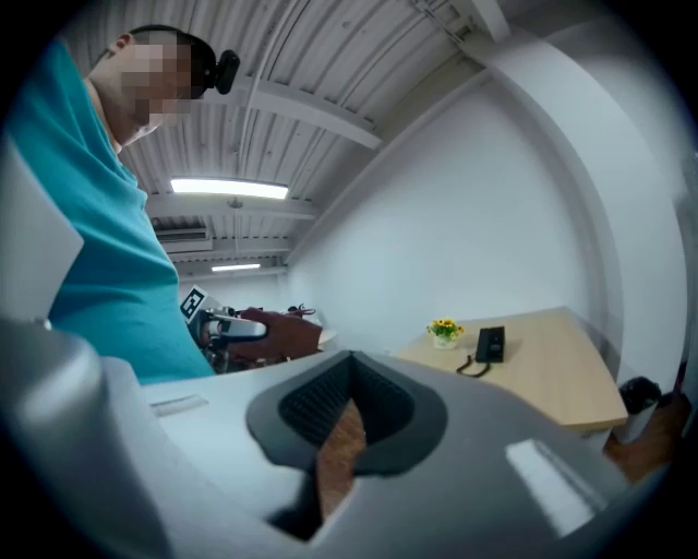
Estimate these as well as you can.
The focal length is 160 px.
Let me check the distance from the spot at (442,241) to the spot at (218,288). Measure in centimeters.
557.1 cm

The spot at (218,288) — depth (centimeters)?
415.8 cm

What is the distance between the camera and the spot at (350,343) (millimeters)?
2524 mm

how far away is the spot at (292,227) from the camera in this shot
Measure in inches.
142.2 in

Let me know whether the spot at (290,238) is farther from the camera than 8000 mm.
No

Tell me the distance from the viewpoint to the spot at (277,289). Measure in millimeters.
5201 mm

